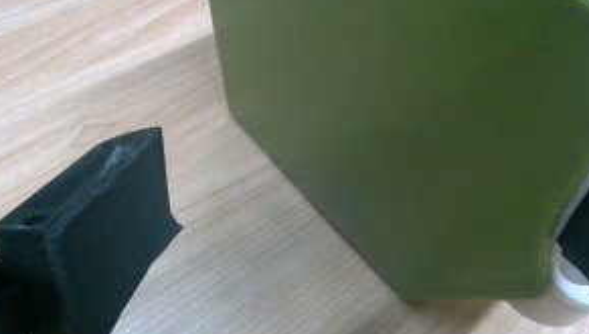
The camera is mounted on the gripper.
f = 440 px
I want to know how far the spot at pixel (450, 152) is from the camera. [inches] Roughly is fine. It's about 4 inches away.
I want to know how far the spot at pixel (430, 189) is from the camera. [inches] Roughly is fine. It's about 4 inches away.
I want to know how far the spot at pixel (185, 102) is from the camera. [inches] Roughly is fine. It's about 9 inches away.
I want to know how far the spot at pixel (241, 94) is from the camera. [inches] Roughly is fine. It's about 7 inches away.
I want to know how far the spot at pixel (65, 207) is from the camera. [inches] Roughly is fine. It's about 3 inches away.
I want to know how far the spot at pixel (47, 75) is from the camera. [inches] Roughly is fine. It's about 9 inches away.
